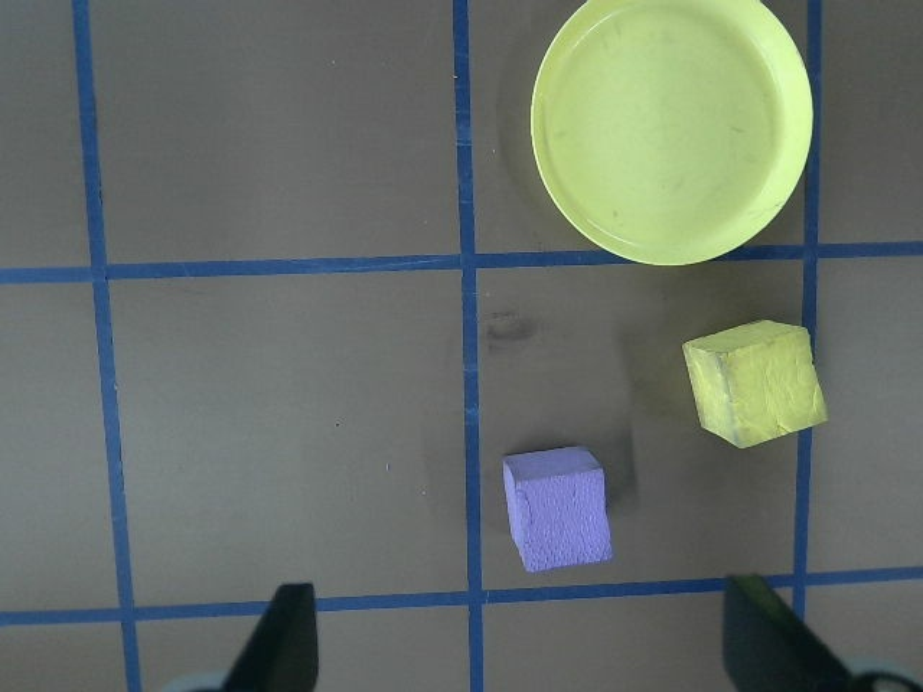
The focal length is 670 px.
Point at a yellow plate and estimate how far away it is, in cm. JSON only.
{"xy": [671, 104], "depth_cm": 44.2}
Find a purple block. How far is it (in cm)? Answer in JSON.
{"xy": [555, 486], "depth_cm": 40.6}
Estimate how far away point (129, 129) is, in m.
0.43
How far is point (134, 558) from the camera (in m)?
0.46
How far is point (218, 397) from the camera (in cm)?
45.1
